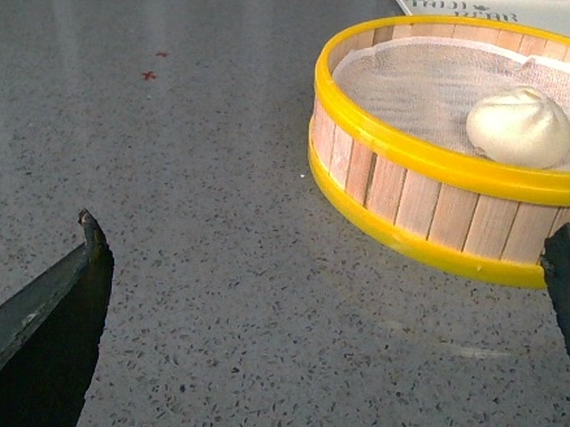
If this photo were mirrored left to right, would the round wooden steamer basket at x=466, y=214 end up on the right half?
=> No
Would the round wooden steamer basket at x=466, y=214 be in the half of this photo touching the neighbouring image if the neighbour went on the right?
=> Yes
